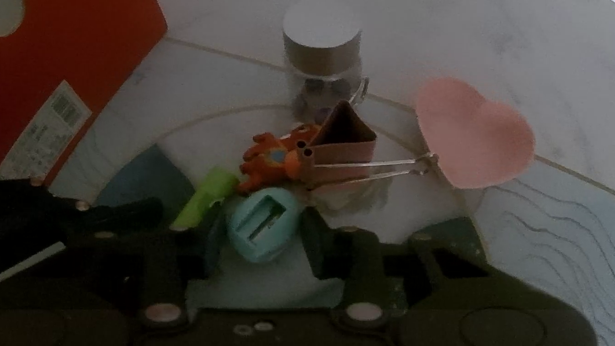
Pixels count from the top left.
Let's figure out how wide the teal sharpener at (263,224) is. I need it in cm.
3.4 cm
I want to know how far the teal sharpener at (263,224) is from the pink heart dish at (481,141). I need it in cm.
12.5 cm
